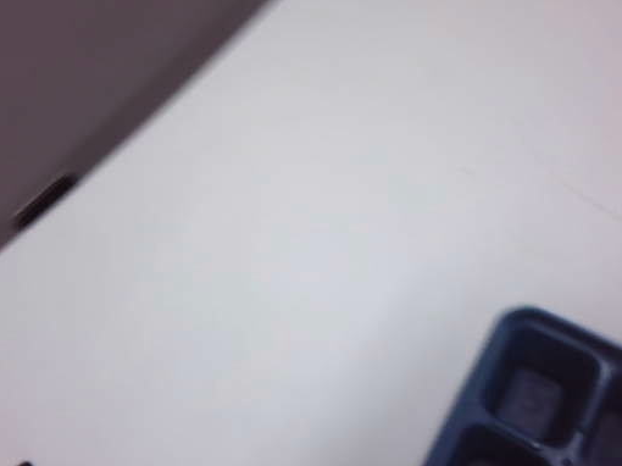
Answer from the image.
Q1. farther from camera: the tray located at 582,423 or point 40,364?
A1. Point 40,364

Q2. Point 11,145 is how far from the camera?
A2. 23.6 inches

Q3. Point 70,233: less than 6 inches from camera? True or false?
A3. False

